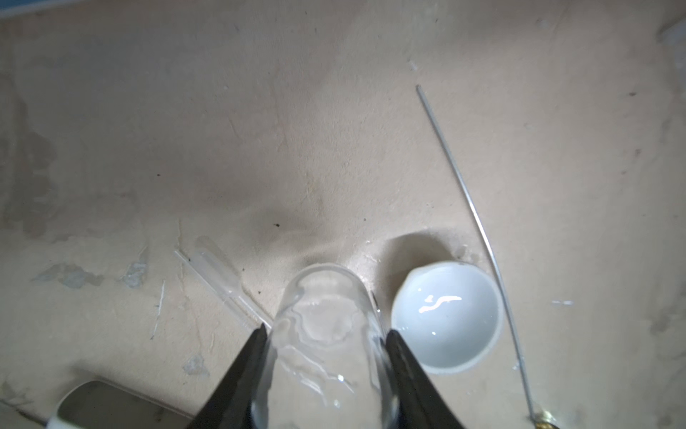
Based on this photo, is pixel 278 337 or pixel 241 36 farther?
pixel 241 36

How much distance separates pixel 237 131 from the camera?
140 mm

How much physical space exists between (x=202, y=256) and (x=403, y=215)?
0.421 feet

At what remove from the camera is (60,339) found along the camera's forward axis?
15.5cm

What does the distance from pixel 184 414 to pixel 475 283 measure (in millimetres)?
207

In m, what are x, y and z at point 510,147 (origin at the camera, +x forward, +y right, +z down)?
(0.148, 0.112, -0.035)

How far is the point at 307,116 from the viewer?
140mm

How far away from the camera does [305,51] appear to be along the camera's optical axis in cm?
13.5

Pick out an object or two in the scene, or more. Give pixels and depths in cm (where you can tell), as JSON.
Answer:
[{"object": "small glass beaker", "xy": [326, 315]}, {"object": "small white dish", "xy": [445, 319], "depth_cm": 14.9}, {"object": "long thin spoon", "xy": [472, 207], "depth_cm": 15.3}, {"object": "clear glass rod", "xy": [226, 286]}]

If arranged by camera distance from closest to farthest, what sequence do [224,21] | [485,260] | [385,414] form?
[385,414]
[224,21]
[485,260]

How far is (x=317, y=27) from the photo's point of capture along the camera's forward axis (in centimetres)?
13.3

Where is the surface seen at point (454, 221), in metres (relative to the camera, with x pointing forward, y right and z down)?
(0.154, 0.080, 0.008)

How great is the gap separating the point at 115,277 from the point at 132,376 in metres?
0.07

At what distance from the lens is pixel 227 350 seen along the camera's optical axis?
161mm

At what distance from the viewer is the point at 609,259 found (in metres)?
0.16

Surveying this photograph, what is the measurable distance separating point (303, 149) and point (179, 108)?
73mm

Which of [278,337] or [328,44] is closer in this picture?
[278,337]

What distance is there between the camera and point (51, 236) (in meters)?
0.14
